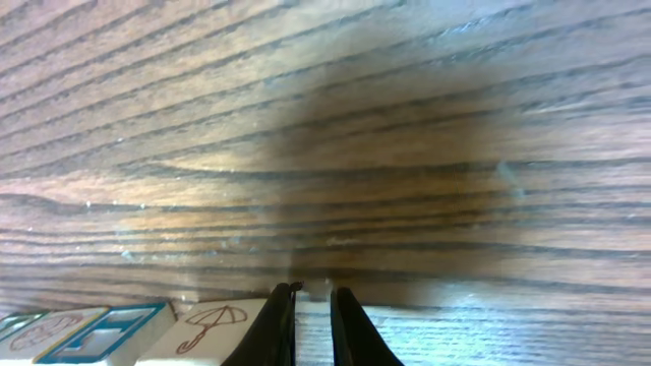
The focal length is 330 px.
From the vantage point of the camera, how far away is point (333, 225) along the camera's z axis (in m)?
0.10

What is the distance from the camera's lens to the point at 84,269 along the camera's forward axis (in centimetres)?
12.9

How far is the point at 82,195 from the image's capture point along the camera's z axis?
0.393 ft

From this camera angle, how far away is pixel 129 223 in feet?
0.39

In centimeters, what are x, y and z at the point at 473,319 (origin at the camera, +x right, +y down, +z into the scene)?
(4.3, 3.9, 9.3)

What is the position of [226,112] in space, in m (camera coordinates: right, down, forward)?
(-0.028, -0.020, 0.097)

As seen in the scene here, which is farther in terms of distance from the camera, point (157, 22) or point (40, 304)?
point (40, 304)

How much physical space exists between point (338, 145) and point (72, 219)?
10.7 cm

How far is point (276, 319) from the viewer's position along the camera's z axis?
7.1cm

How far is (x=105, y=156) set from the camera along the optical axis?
11.3cm

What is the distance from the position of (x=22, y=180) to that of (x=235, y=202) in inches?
3.59

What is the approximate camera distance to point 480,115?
0.08 meters

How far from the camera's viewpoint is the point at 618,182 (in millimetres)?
76

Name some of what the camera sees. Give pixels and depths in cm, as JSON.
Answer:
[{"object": "umbrella cube", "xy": [209, 327], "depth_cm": 9.7}, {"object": "blue-framed cube", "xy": [102, 330], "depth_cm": 11.3}]

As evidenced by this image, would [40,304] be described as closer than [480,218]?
No

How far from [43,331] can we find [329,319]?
10.7 centimetres

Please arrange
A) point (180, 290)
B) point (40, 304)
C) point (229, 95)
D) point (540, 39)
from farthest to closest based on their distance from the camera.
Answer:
point (40, 304) > point (180, 290) > point (229, 95) > point (540, 39)

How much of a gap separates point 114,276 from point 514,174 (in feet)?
0.46
